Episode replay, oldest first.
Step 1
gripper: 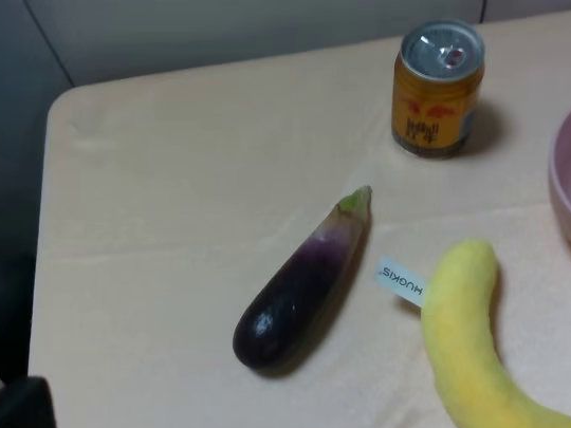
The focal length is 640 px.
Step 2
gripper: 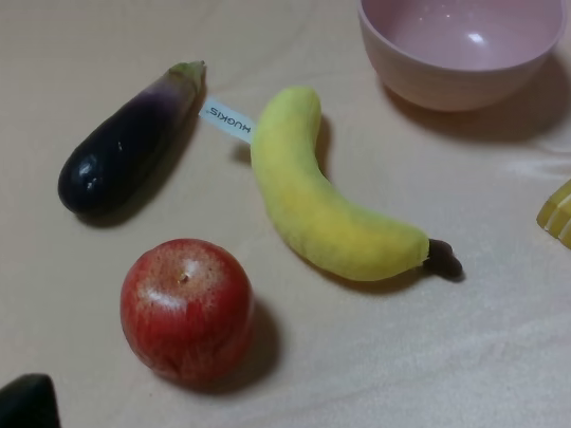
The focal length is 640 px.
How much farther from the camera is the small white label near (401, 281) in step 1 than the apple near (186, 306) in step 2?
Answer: 8.6 cm.
